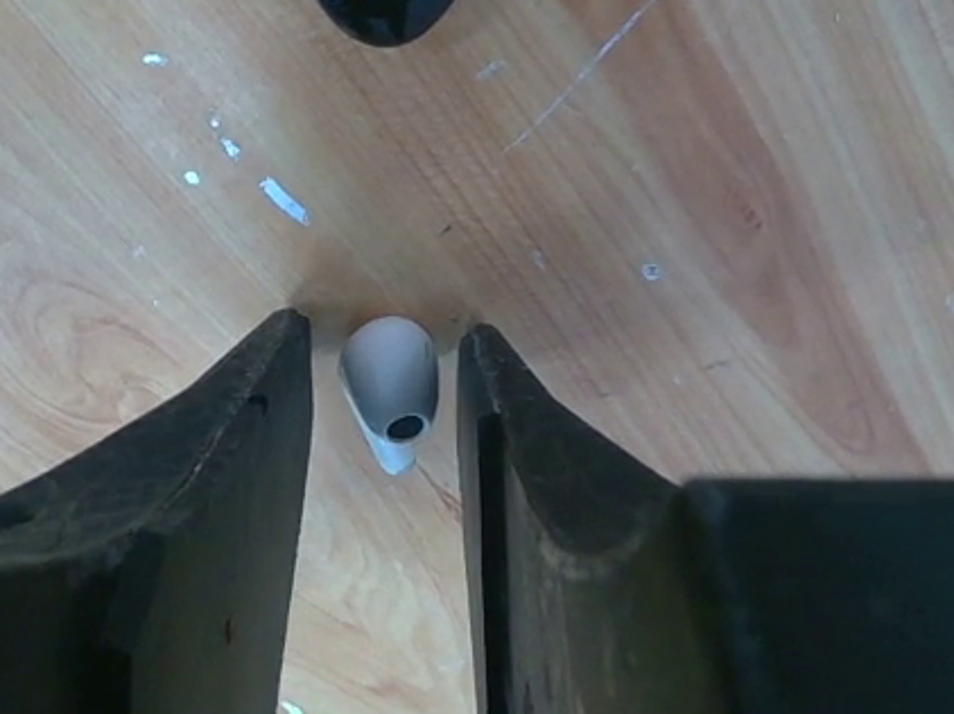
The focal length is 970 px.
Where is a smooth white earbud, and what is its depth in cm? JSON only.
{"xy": [385, 367], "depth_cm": 14.7}
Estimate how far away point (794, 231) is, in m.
0.137
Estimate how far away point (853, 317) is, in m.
0.144
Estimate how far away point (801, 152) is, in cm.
13.1
